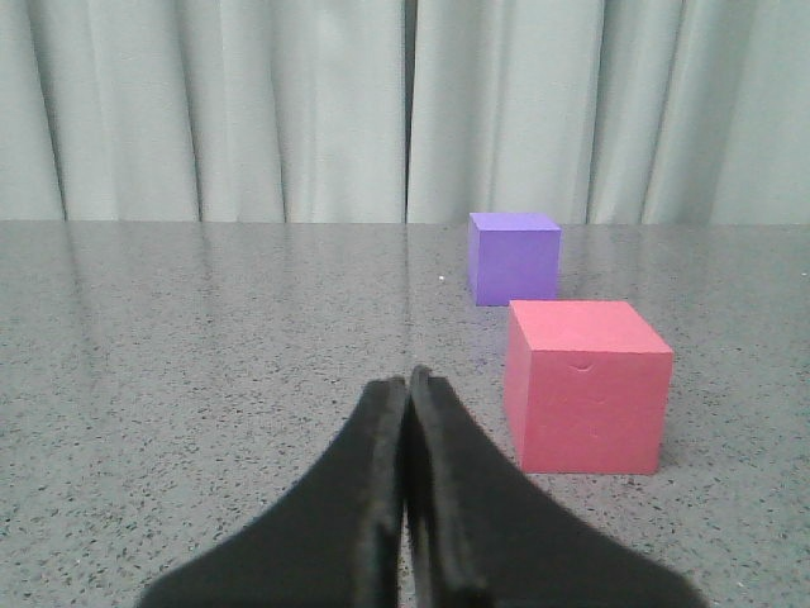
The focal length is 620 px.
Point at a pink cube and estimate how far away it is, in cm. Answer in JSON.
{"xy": [589, 367], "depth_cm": 25.9}
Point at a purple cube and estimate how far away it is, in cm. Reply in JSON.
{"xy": [513, 246], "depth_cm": 45.6}
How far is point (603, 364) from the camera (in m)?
0.258
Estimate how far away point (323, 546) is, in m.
0.065
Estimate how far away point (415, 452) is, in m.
0.103
